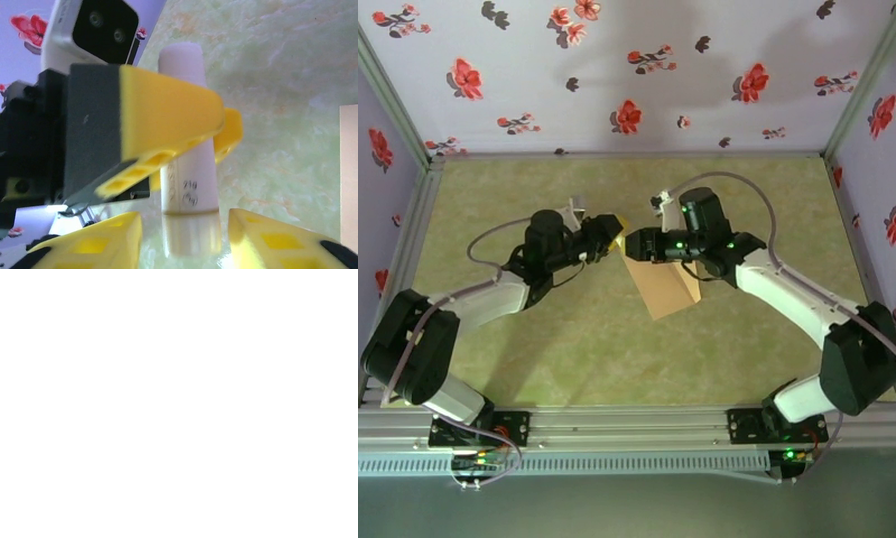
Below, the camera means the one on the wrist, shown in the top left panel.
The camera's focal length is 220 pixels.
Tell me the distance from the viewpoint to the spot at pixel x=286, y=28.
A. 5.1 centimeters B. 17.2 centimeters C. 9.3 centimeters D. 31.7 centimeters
D
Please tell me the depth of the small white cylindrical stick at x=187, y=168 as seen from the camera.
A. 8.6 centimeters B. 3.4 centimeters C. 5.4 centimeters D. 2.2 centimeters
A
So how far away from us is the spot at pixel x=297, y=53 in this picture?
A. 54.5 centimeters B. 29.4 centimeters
B
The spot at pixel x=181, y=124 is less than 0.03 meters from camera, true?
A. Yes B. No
B
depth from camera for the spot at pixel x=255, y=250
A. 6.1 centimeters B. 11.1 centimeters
A
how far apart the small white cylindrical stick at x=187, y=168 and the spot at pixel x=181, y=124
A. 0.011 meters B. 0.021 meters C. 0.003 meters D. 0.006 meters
B
